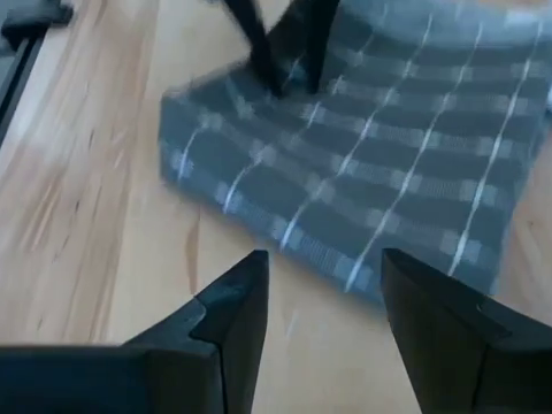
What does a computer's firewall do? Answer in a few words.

Filters network traffic

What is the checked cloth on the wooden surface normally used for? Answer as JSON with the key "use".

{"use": "drying or wiping things"}

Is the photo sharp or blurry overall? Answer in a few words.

Somewhat blurry

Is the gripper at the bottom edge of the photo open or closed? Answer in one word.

Open

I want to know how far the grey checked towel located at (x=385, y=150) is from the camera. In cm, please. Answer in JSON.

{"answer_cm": 21.3}

